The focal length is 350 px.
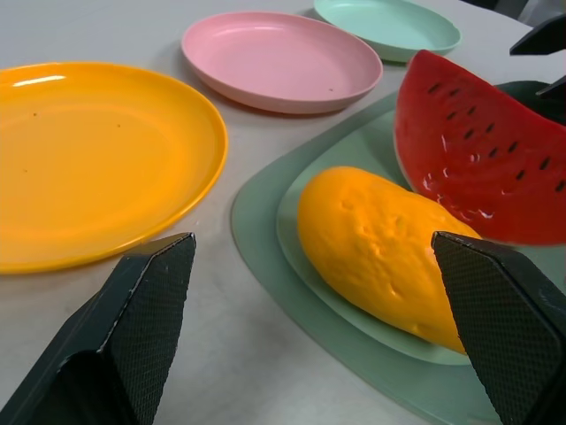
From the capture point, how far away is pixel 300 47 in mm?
378

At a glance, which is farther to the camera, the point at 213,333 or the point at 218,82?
the point at 218,82

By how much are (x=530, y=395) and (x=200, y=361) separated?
0.403 ft

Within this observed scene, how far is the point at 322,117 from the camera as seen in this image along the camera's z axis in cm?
29.2

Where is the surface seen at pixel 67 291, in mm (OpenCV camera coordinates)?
(-101, 36, 162)

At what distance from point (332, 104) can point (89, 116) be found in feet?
0.602

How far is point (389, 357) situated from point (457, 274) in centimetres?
8.6

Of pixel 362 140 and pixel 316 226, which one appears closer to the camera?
pixel 316 226

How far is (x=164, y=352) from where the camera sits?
0.077 meters

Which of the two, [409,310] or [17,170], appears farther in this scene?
[17,170]

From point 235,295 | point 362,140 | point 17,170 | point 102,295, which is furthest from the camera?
point 362,140

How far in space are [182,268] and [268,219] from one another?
11.7 centimetres

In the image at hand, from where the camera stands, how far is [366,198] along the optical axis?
156mm

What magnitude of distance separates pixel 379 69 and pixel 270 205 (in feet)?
0.658

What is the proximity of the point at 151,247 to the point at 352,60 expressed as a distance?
0.340m

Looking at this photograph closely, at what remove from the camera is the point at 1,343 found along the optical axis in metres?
0.144

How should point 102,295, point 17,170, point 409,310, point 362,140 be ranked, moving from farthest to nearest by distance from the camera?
point 362,140 > point 17,170 > point 409,310 > point 102,295

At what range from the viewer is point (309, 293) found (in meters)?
0.176

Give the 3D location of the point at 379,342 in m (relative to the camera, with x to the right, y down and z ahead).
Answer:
(0.045, 0.060, 0.162)

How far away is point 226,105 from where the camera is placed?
28.5 cm

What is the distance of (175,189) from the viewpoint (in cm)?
21.1

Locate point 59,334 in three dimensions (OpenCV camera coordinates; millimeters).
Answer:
(-39, 21, 60)

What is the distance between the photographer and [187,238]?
0.095 m
